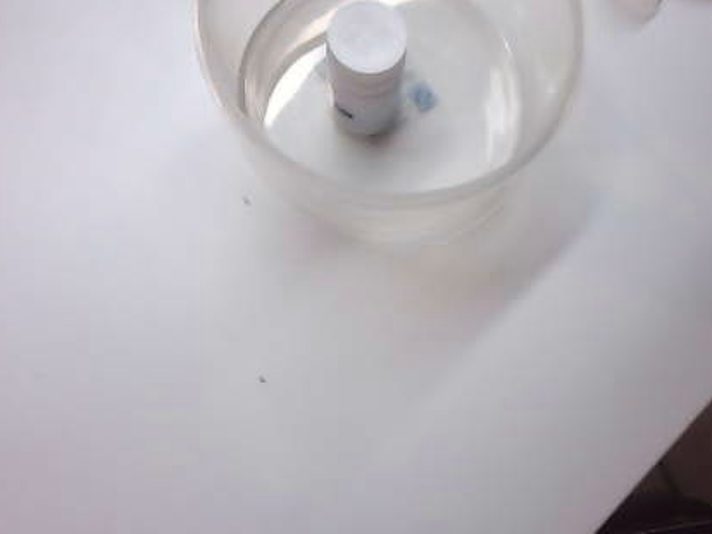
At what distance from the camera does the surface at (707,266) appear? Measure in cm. ~37.2 cm.
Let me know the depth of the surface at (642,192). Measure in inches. ~14.9 in.
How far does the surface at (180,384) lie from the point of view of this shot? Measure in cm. ~34.8 cm.
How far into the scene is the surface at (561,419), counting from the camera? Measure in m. ~0.352 m.
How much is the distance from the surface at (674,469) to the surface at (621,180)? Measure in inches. ~32.4 in.
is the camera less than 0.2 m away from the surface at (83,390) No.
